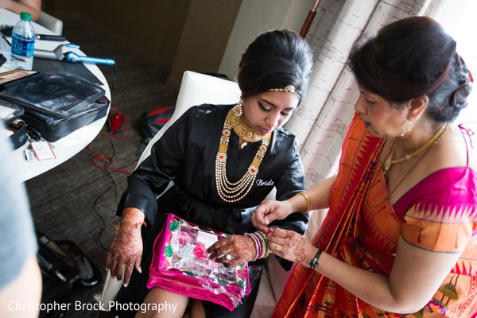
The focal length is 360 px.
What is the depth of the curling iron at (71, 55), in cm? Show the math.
Edges: (34, 50), (114, 61)
Actual span across the view ~ 38.8 cm
Span in the image = sqrt((114 - 34)**2 + (61 - 50)**2) = 81 px
Distance = focal length * actual span / span in the image = 360 * 38.8 / 81 = 172.4 cm
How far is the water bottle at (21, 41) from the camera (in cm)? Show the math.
Edges: (25, 12), (21, 69)
Actual span across the view ~ 23.8 cm
Span in the image = sqrt((25 - 21)**2 + (69 - 12)**2) = 57 px
Distance = focal length * actual span / span in the image = 360 * 23.8 / 57 = 150.3 cm
